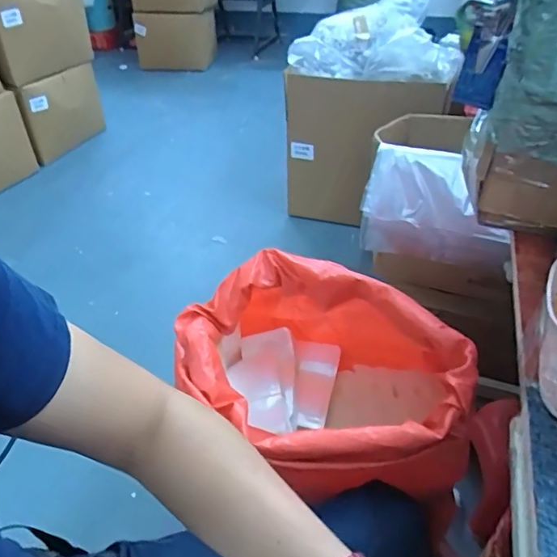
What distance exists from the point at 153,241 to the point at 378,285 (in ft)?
4.930

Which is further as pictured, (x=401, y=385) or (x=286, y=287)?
(x=401, y=385)

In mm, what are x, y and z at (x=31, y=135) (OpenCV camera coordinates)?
(-1141, -660, 2121)

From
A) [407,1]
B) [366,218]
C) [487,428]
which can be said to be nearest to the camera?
[487,428]

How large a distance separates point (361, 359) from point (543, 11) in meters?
0.579

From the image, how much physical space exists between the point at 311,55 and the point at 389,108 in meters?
0.363

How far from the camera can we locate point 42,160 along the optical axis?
2180 mm

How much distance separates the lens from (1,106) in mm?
1990

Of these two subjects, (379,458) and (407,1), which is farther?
(407,1)

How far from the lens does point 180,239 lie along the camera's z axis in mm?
1970

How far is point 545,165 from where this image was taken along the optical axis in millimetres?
635

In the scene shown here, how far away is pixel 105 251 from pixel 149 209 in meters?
0.266

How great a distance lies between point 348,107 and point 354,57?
0.720 ft

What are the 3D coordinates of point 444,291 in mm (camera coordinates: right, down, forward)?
(435, 33, 1283)

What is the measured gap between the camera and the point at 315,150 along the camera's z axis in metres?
1.778

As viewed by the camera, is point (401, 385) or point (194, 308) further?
point (401, 385)

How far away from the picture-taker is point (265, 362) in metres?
0.848

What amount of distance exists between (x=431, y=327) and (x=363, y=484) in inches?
8.98

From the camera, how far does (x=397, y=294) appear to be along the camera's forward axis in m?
0.656

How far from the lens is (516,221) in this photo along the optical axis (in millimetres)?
698

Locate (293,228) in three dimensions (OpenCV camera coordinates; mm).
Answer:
(63, -211, 1994)

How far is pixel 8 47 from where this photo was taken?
1927mm

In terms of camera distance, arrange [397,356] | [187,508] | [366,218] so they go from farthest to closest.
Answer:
[366,218], [397,356], [187,508]
